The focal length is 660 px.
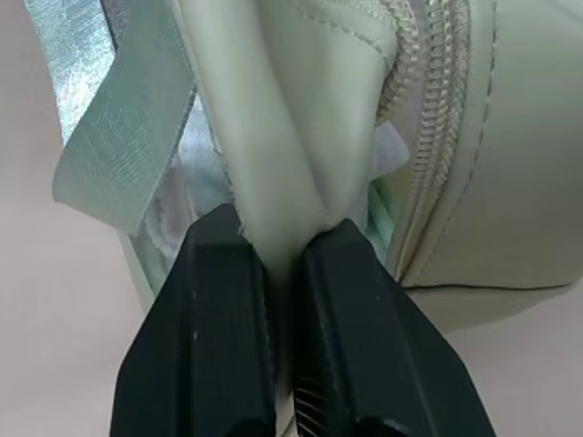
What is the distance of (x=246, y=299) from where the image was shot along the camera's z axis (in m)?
0.07

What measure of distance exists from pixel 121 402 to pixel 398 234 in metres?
0.06

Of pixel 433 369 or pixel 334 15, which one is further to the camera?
pixel 334 15

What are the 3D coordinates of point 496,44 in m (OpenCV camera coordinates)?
(0.029, -0.025, 0.096)

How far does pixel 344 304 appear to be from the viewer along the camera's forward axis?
0.07m

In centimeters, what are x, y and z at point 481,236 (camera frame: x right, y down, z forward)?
(3.1, 0.3, 11.6)

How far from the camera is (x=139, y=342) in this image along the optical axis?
0.07 meters

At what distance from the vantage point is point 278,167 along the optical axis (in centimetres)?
7.7

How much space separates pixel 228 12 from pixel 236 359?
1.60 inches

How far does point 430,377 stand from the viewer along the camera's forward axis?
0.07m

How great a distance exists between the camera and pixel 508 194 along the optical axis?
0.357 ft

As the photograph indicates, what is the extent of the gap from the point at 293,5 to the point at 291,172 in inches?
1.20

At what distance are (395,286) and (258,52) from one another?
3.2 centimetres

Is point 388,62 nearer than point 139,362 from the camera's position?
No

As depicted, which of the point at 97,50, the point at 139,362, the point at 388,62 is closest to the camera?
the point at 139,362

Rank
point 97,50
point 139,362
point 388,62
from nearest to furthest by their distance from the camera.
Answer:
point 139,362 < point 388,62 < point 97,50

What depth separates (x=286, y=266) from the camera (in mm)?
78

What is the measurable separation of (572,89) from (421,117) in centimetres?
2.5

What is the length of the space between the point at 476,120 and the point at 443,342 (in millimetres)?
39

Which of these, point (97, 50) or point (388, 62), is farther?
point (97, 50)

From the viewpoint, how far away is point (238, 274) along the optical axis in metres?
0.07

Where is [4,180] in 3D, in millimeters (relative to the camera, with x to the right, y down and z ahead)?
(-104, -13, 227)

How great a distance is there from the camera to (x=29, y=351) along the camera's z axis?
21.0cm
